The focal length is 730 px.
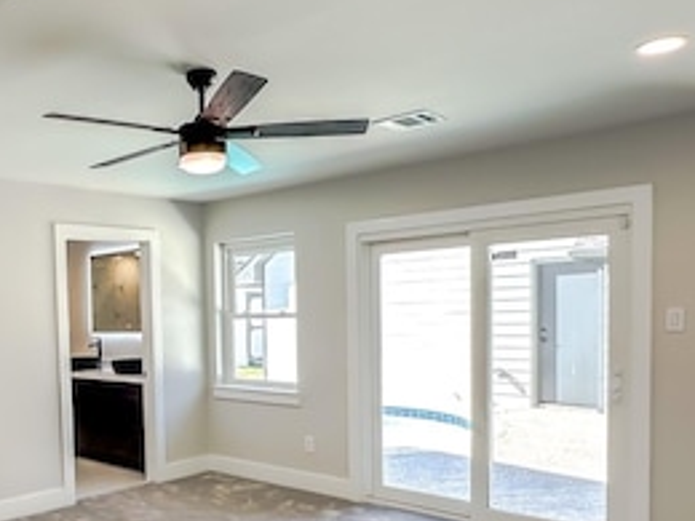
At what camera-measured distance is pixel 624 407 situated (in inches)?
173

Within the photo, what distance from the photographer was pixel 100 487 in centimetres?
530

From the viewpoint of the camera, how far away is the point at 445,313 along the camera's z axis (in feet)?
16.7

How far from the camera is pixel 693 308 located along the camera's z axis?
422cm

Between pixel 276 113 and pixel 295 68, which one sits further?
pixel 276 113

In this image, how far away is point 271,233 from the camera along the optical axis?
5.81m

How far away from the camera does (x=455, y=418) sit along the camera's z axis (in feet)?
16.4

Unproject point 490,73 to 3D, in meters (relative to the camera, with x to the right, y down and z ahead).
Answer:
(0.54, -0.75, 3.34)

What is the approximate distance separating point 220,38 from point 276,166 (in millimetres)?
2210

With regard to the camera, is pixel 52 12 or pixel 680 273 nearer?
pixel 52 12

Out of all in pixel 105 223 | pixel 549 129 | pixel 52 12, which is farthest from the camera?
pixel 105 223

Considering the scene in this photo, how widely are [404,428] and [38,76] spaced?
3524 millimetres

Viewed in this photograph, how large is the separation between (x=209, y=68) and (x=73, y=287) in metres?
5.44

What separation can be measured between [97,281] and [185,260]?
7.14ft

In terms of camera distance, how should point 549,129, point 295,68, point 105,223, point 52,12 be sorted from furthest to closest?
point 105,223, point 549,129, point 295,68, point 52,12

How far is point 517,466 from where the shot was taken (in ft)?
15.7

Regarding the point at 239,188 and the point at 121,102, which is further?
the point at 239,188

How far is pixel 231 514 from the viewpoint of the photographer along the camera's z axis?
4.75 metres

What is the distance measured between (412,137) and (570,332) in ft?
4.83

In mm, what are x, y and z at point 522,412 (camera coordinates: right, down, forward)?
(1019, 966, 4738)

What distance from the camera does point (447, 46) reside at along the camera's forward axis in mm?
2979

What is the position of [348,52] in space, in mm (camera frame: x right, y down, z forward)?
(-35, -768, 2925)

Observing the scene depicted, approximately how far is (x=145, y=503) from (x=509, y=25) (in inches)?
151
